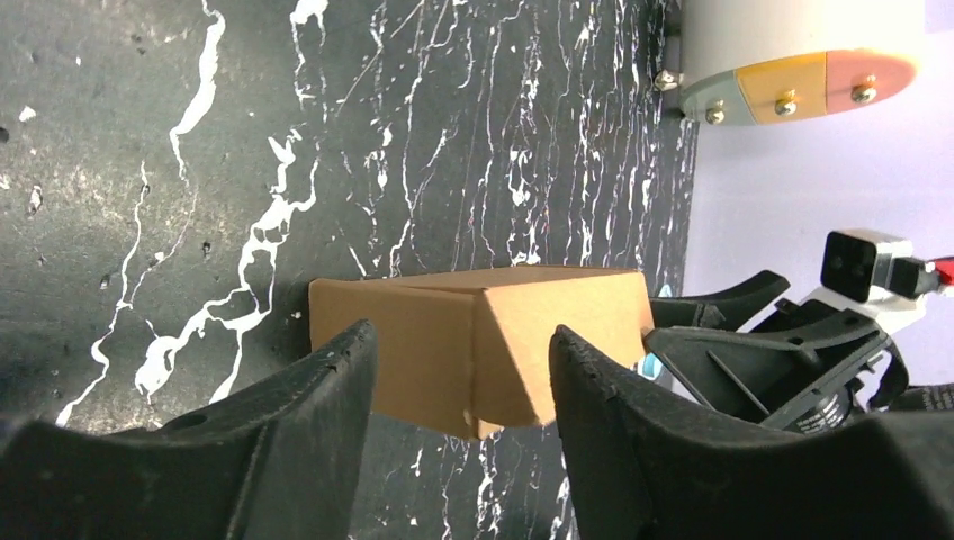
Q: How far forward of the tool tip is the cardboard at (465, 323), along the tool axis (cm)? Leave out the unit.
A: 1.3
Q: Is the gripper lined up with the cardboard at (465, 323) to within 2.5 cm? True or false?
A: true
